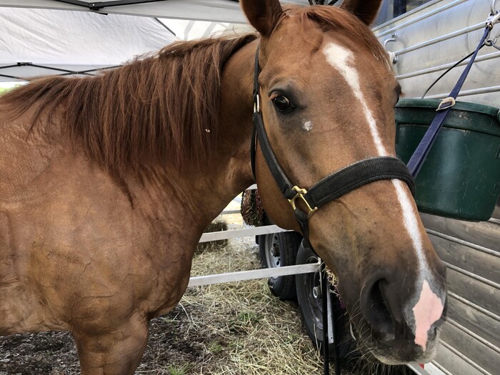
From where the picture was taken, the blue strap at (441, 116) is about 105cm away.
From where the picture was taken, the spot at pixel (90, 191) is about 104cm away.
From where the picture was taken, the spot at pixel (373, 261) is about 74cm away.
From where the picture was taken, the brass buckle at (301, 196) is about 86cm away.
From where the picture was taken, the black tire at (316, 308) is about 198cm away.
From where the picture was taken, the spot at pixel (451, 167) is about 110cm away.
